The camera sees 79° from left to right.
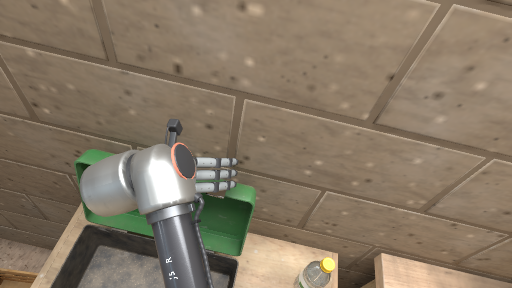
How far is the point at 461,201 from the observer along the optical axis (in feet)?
2.13

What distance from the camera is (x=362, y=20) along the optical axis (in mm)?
395

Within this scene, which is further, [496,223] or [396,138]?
[496,223]

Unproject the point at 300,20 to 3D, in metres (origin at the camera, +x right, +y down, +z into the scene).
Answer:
(0.059, -0.163, 0.409)

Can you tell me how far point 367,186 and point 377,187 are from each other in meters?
0.02

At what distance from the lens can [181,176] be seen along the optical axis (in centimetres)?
37.2

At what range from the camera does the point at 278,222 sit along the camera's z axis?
2.889 feet

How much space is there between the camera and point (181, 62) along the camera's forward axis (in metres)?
0.50

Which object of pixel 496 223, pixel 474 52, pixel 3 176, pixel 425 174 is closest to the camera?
pixel 474 52

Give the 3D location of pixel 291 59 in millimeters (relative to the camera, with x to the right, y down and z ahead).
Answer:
(52, -125, 458)

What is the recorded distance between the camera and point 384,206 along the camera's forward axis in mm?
716

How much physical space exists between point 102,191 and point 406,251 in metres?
0.83

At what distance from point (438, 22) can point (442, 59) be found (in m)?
0.06

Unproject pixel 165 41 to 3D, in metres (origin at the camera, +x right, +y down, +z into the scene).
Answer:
(-0.138, -0.156, 0.473)

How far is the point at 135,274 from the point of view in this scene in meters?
0.83

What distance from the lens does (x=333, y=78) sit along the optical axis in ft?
1.54

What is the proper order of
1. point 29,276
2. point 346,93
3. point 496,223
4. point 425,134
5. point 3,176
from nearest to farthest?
point 346,93 < point 425,134 < point 496,223 < point 3,176 < point 29,276

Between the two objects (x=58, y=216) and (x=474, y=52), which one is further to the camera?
(x=58, y=216)

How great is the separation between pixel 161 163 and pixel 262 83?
21.9cm

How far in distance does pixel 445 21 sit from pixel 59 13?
0.54 metres

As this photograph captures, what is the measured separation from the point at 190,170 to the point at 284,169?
1.044 feet

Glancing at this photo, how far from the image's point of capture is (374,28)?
40.0 cm

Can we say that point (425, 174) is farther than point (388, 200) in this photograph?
No
